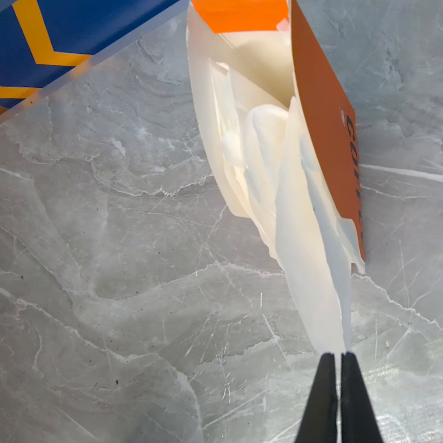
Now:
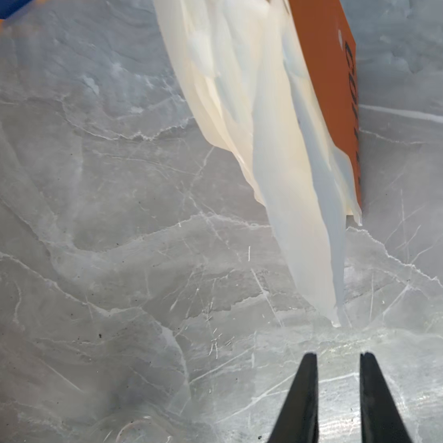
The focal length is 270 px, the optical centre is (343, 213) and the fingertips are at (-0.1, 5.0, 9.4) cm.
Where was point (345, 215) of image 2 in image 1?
[350, 269]
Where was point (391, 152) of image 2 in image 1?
[390, 205]
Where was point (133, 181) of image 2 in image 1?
[154, 233]
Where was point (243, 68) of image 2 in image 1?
[267, 163]
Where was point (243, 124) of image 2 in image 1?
[266, 205]
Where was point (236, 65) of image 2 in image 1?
[261, 161]
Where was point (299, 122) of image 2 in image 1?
[313, 208]
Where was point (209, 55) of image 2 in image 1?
[238, 151]
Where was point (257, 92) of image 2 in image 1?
[279, 184]
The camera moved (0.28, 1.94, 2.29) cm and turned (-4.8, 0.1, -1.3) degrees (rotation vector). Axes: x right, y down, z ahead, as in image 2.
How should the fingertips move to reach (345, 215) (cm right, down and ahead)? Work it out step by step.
Same point in image 1: (350, 269)
Lens distortion: small, but non-square pixels can throw off triangulation
Estimated depth ~ 13.1 cm
Right of the camera = (x - centre x) * depth / focal length = (345 - 343) * 13.1 / 270 = 0.1 cm
Down from the camera = (y - centre y) * depth / focal length = (215 - 213) * 13.1 / 270 = 0.1 cm
Offset = (right, down, depth) - fingertips = (0.1, 0.1, 13.1) - (-0.1, 5.0, 9.4) = (0.2, -4.9, 3.7) cm
Between the fingers? no
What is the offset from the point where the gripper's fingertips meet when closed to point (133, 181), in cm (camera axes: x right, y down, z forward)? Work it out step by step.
Same point in image 1: (154, 233)
Lens distortion: small, but non-square pixels can throw off triangulation
Estimated depth ~ 24.8 cm
Right of the camera = (x - centre x) * depth / focal length = (133 - 343) * 24.8 / 270 = -19.3 cm
Down from the camera = (y - centre y) * depth / focal length = (181 - 213) * 24.8 / 270 = -2.9 cm
Offset = (right, down, depth) - fingertips = (-19.3, -2.9, 24.8) - (-0.1, 5.0, 9.4) = (-19.2, -7.9, 15.4) cm
Between the fingers? no
